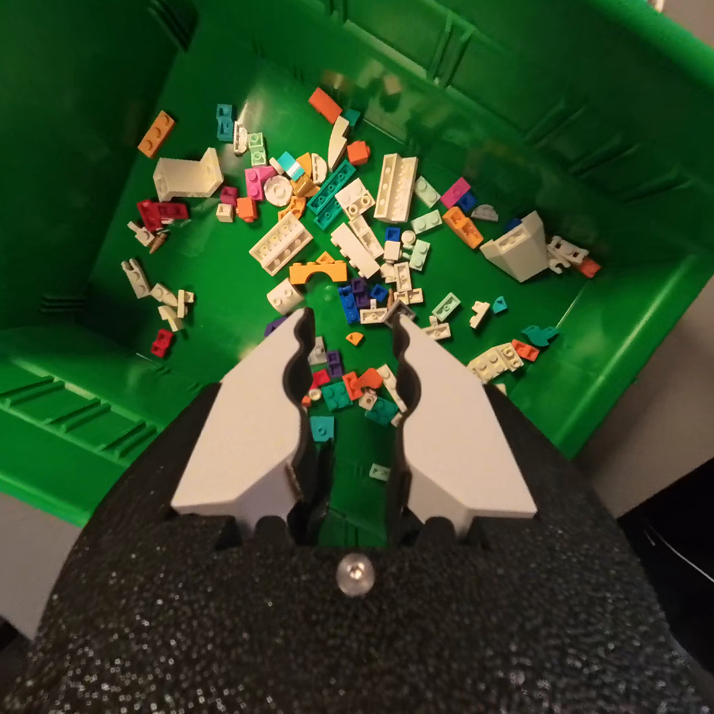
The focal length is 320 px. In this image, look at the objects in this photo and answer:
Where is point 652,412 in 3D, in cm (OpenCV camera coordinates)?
(19.3, 3.6, 21.4)

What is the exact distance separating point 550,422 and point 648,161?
0.118m

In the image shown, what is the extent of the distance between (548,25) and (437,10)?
0.035 metres

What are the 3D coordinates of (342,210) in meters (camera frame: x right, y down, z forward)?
(-0.008, -0.084, 0.182)

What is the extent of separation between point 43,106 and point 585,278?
27.7 cm

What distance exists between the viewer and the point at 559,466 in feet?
0.235

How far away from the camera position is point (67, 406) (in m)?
0.143

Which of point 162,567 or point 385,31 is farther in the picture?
point 385,31

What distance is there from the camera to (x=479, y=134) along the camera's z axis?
142 mm

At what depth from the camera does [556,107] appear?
0.369 ft

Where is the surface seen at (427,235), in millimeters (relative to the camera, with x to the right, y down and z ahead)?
(41, -71, 187)

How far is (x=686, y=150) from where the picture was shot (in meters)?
0.105

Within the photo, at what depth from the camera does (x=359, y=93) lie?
0.156m

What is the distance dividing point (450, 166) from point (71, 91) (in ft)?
0.581

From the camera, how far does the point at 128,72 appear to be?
149mm

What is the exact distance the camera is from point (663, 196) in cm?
12.5

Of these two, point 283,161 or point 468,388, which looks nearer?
point 468,388

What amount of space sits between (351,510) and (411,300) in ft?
0.463

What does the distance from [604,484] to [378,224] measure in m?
0.230

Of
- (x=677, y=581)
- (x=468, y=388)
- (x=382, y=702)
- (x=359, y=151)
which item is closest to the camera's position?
(x=382, y=702)

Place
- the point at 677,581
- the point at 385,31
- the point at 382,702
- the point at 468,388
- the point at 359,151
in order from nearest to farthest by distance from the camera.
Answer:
the point at 382,702 < the point at 468,388 < the point at 385,31 < the point at 359,151 < the point at 677,581

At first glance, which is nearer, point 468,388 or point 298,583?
point 298,583

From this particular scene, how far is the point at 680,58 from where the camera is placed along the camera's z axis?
84 millimetres
